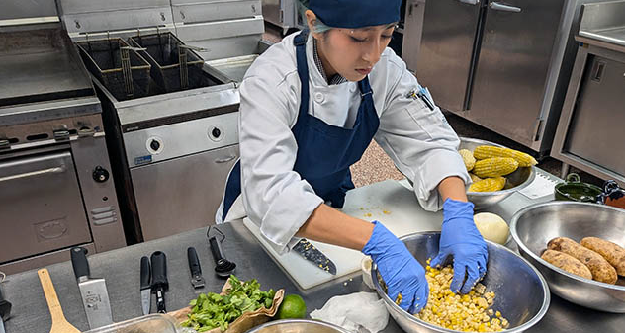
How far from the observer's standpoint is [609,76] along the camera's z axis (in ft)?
9.44

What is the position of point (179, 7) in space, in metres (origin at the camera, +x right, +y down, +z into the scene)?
(-0.75, -0.90, 2.71)

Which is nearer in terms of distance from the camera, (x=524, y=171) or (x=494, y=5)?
(x=524, y=171)

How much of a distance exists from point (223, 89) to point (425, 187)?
1.25 meters

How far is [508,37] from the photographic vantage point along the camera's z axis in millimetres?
3324

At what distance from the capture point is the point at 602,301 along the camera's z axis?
100cm

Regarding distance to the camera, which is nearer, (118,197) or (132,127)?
(132,127)

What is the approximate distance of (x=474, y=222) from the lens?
119 centimetres

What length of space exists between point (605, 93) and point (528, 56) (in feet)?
1.78

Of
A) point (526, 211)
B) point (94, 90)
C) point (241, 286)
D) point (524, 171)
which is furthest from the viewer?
point (94, 90)

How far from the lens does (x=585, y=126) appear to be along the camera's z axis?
10.2 ft

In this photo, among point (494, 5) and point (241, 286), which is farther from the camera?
point (494, 5)

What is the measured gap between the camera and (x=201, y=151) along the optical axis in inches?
89.8

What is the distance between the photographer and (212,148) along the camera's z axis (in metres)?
2.31

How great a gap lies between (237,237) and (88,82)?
1241 millimetres

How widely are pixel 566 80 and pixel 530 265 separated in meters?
2.62

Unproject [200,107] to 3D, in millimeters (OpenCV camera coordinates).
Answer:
(-512, -271, 2184)

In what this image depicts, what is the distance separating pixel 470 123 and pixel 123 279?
3552 millimetres

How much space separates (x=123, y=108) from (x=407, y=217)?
129 centimetres

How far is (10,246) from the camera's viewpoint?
2.12 m

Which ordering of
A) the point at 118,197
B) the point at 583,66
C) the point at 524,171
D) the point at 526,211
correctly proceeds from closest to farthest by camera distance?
the point at 526,211 → the point at 524,171 → the point at 118,197 → the point at 583,66

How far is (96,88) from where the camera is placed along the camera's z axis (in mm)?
2258

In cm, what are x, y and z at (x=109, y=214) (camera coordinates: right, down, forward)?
(-95, 23, 224)
